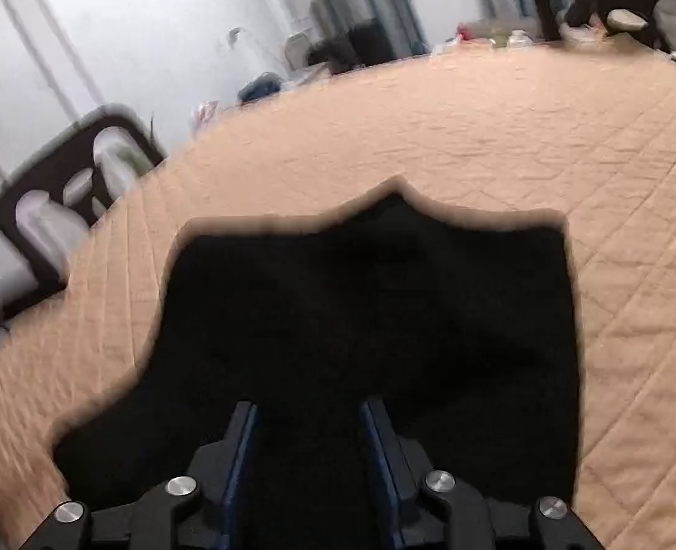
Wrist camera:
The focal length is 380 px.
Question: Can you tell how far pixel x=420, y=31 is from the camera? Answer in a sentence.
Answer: The range from the camera to pixel x=420, y=31 is 3344 millimeters.

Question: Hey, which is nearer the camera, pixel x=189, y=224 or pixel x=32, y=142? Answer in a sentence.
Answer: In this photo, of pixel x=189, y=224 and pixel x=32, y=142, the one closer to the camera is pixel x=189, y=224.

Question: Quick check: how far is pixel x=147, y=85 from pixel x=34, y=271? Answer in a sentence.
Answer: In the real scene, pixel x=147, y=85 and pixel x=34, y=271 are separated by 2017 millimeters, point to point.

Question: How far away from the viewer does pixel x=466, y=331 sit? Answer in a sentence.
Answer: Relative to the camera, pixel x=466, y=331 sits at a depth of 138 millimeters.

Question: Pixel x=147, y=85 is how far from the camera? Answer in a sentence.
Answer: The depth of pixel x=147, y=85 is 1655 millimeters.

